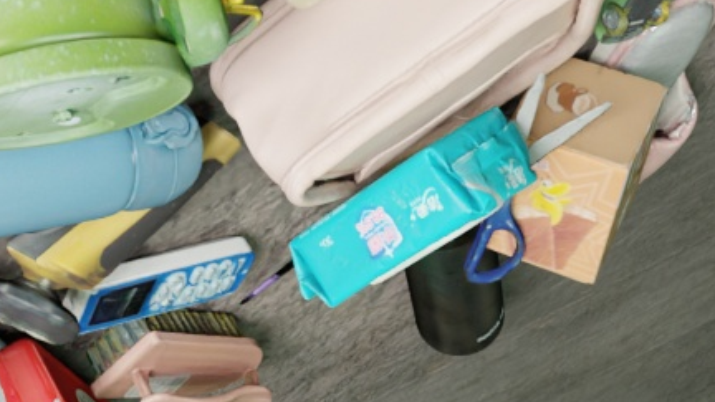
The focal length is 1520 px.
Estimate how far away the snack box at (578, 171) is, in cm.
94.0
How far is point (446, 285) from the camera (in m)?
1.016
